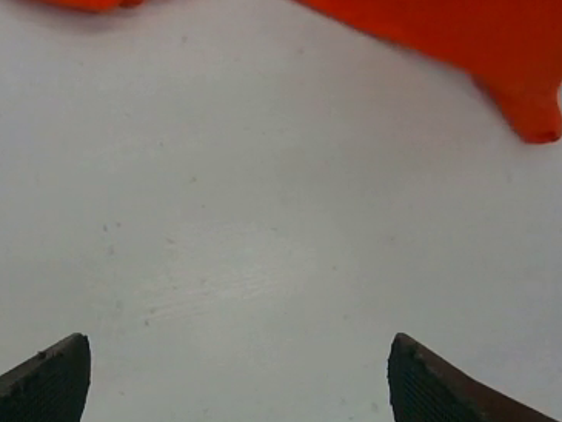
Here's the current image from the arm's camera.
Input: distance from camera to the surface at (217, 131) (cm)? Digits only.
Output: 37.7
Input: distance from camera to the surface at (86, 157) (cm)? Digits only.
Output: 35.1
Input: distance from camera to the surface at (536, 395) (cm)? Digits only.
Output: 38.7
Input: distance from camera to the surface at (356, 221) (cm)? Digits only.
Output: 38.6
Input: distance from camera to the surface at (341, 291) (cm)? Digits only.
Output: 37.0
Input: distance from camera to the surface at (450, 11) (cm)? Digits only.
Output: 41.3
